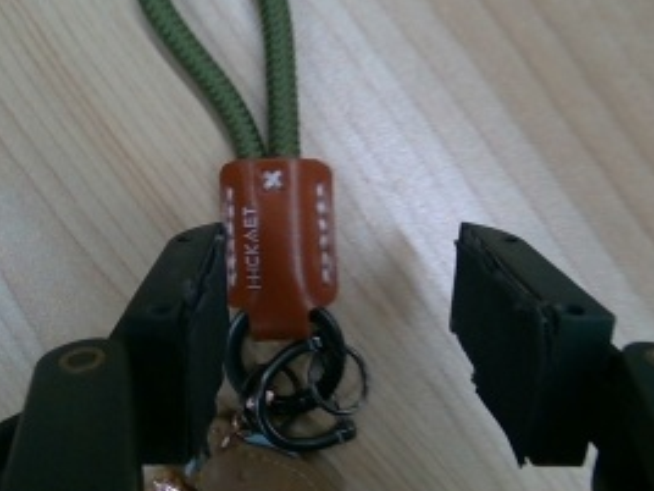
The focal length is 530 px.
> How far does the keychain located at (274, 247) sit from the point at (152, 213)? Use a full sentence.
The straight-line distance between the point at (152, 213) and the keychain located at (274, 247) is 3.3 centimeters.
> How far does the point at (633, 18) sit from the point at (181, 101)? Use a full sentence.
The straight-line distance between the point at (181, 101) and the point at (633, 18) is 11.3 centimeters.
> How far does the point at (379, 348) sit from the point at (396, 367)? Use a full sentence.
The straight-line distance between the point at (396, 367) and the point at (379, 348) is 0.6 centimeters.
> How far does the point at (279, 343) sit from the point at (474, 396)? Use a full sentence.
The straight-line distance between the point at (474, 396) and the point at (279, 343) is 4.8 centimeters.
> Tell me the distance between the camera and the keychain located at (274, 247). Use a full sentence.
The image puts the keychain located at (274, 247) at a depth of 11.4 centimeters.
